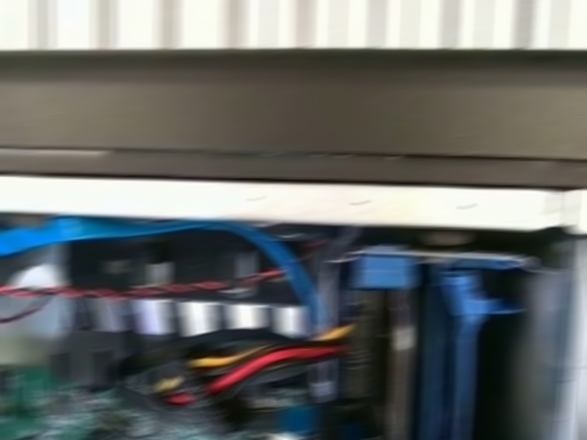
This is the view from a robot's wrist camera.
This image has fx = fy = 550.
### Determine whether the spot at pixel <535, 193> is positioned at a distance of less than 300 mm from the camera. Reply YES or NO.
YES

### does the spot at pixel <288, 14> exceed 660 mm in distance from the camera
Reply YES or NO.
NO

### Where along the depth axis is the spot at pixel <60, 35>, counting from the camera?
349 mm

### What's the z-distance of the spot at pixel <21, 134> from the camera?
162 mm

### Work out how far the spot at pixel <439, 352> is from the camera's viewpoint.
198 mm

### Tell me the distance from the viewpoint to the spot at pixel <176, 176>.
159 mm

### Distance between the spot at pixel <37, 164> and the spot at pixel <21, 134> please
9 mm

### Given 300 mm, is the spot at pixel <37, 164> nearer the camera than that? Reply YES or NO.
YES

